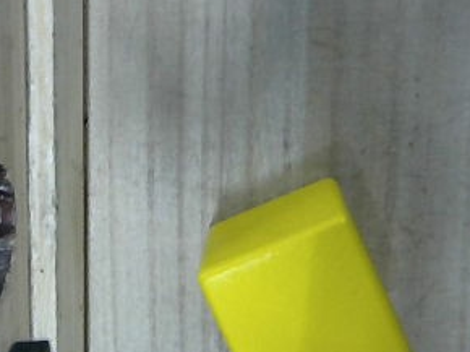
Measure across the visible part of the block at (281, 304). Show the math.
True size: about 4.6 cm
Edge pixels: (221, 332), (372, 264)
Apparent size = sqrt((372 - 221)^2 + (332 - 264)^2) = 166 px
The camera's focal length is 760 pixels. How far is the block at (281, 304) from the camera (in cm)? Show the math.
Distance from the camera = focal length * true size / apparent size = 760 * 4.6 / 166 = 21.1 cm
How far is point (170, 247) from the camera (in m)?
0.262
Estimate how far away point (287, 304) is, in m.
0.210
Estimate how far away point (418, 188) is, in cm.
25.4
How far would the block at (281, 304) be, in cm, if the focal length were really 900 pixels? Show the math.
Distance from the camera = focal length * true size / apparent size = 900 * 4.6 / 166 = 24.9 cm
